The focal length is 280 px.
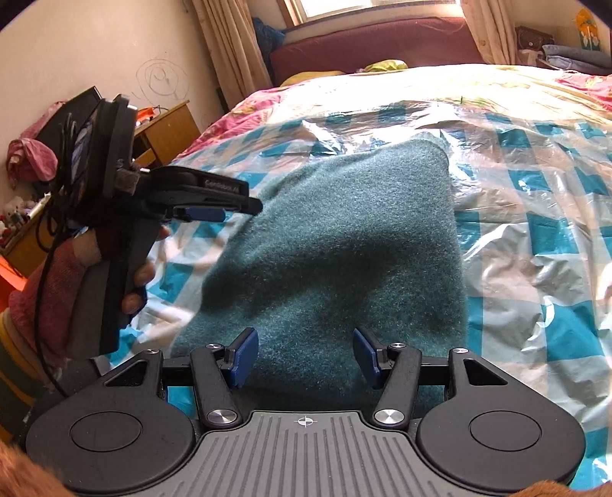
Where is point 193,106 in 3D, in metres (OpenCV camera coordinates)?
(-0.944, -1.310, 1.962)

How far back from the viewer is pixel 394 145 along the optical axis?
0.996ft

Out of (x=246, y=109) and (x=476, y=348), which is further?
(x=246, y=109)

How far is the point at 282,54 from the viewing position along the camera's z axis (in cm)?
183.0

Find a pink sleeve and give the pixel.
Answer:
(49,282)

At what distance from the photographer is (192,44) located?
175.6 centimetres

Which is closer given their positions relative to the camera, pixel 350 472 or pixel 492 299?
pixel 350 472

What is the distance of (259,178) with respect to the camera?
1.533 feet

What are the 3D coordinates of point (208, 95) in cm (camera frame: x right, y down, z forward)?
(-86.2, -147.1, 205.5)

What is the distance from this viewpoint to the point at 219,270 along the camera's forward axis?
0.808ft

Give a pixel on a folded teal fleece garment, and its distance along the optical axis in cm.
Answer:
(344, 248), 20.1 cm

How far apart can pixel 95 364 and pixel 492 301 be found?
0.423m

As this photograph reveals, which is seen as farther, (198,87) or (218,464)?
(198,87)

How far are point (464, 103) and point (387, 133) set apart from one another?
0.686 feet

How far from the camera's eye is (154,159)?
1.258m

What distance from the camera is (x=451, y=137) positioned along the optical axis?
389mm

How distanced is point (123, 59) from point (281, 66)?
1.252 m

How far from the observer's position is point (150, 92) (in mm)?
1588

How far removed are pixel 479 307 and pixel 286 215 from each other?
189mm
